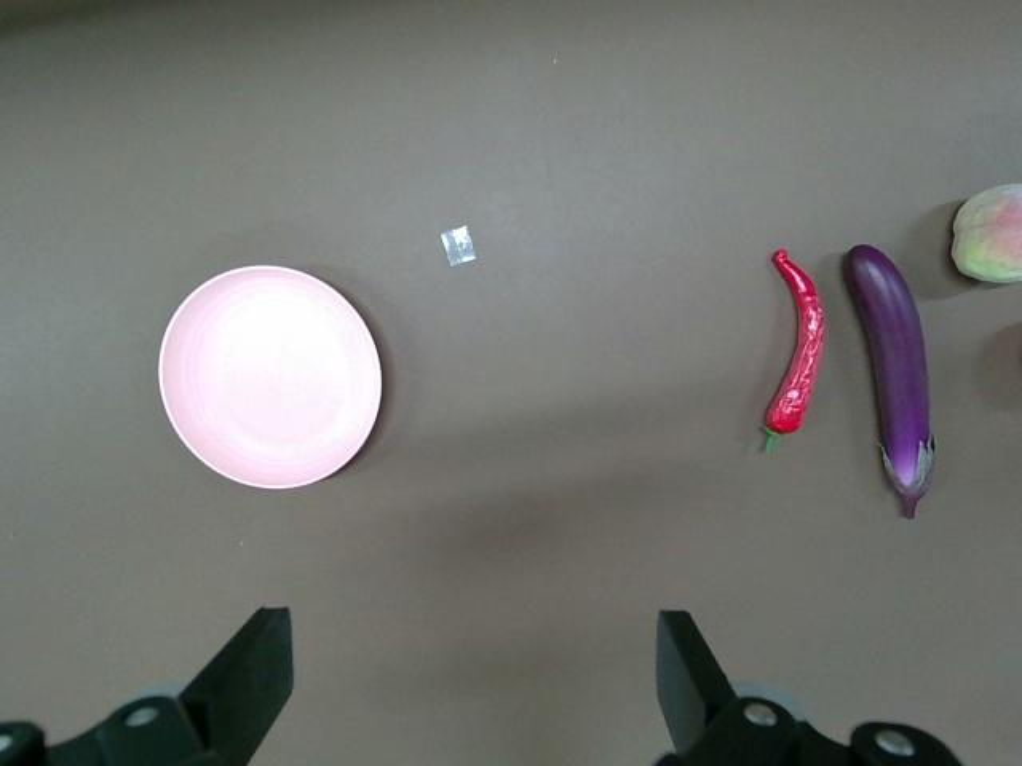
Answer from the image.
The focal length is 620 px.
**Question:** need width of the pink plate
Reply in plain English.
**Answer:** The pink plate measures 19.6 cm across.

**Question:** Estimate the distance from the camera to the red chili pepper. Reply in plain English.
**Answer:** As far as I can tell, the red chili pepper is 53.9 cm from the camera.

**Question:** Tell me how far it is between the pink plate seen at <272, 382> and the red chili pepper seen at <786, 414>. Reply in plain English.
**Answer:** Measured point to point, the pink plate seen at <272, 382> and the red chili pepper seen at <786, 414> are 46.0 cm apart.

